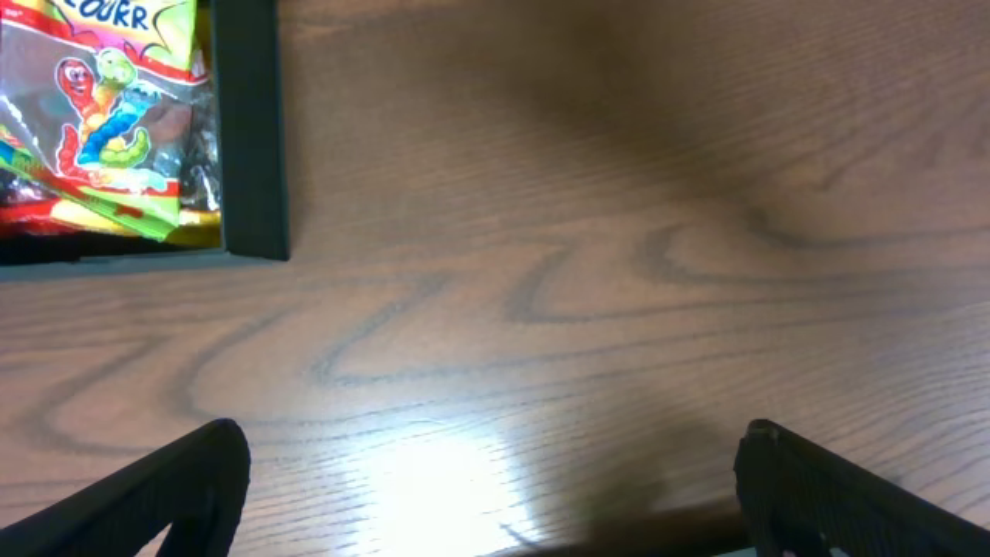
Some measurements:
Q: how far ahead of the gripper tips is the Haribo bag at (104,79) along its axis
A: The Haribo bag at (104,79) is 19.7 cm ahead.
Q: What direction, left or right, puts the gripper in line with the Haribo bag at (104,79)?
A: Easy: left.
